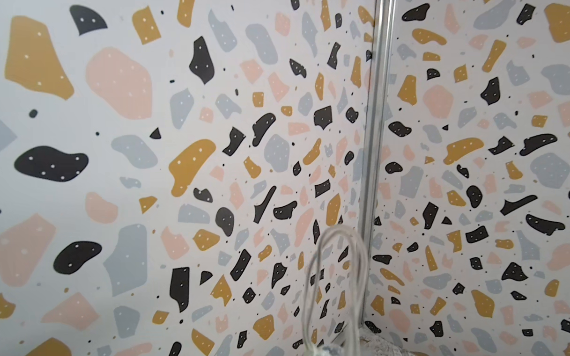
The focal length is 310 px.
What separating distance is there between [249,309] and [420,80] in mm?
513

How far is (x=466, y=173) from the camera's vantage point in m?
0.595

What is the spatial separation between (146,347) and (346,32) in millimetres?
575

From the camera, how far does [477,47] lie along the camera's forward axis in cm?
55.3

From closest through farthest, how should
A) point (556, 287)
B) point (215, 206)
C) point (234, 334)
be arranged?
1. point (215, 206)
2. point (234, 334)
3. point (556, 287)

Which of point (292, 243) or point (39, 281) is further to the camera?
point (292, 243)

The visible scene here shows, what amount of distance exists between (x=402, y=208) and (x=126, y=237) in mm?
553

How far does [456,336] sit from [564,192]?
361 millimetres

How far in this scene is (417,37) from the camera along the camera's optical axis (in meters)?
0.611

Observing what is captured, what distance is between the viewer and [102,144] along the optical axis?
0.309 m

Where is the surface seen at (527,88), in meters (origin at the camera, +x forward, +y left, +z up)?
(0.517, -0.411, 0.141)

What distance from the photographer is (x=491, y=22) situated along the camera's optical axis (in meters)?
0.535

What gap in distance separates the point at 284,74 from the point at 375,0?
29.5 cm

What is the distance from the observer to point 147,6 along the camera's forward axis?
331 millimetres

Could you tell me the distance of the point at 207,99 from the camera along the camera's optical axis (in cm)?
39.6

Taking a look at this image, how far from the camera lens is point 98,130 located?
305 millimetres

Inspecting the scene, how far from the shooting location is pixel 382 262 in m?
0.740

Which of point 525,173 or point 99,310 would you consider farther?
point 525,173

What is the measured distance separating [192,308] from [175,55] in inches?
11.38

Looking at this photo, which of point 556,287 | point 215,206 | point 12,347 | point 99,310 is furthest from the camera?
point 556,287

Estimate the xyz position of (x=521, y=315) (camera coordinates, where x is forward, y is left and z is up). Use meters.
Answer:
(0.567, -0.469, -0.256)

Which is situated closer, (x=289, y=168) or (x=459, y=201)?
(x=289, y=168)

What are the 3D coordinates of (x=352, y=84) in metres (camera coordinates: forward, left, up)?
(0.657, -0.142, 0.176)
